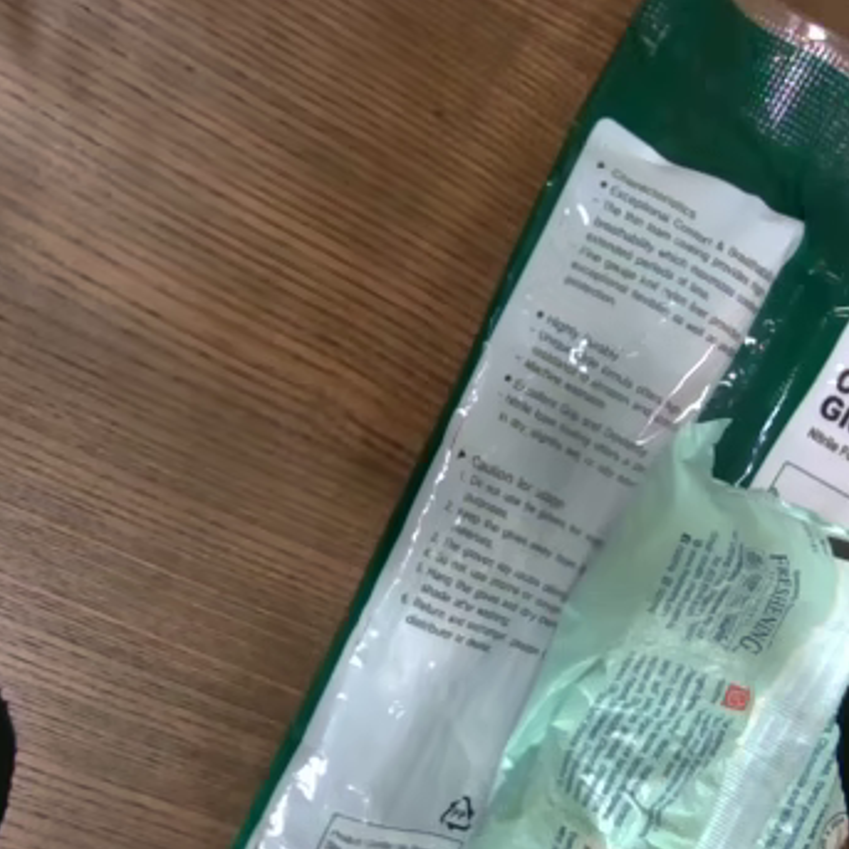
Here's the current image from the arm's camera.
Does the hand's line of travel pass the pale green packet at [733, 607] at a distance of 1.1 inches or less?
no
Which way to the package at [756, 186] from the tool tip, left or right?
right
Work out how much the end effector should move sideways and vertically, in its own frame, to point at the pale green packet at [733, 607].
right: 2.3 inches, down: 0.9 inches
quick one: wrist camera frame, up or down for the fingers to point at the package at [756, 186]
up
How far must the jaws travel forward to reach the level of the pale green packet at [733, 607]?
2.0 inches
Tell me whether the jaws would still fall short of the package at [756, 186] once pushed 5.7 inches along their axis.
no
